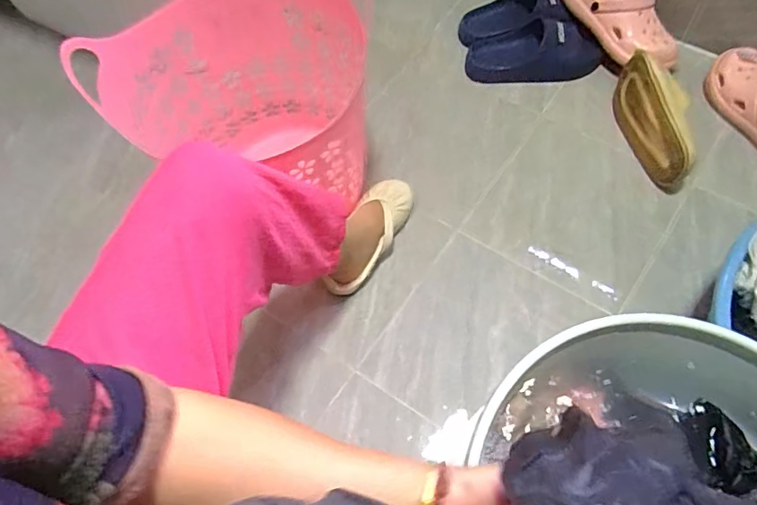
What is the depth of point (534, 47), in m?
1.027
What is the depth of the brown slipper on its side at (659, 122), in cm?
95.4
